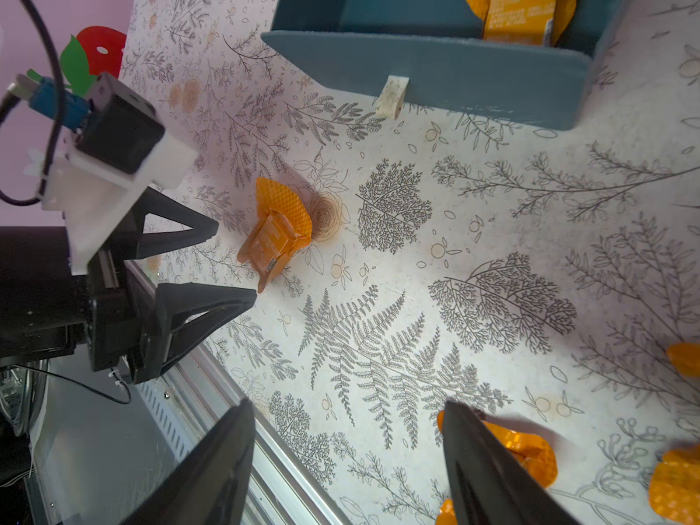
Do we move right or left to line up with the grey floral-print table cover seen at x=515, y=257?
right
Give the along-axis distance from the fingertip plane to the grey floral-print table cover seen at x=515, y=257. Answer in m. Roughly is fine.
approximately 0.09 metres
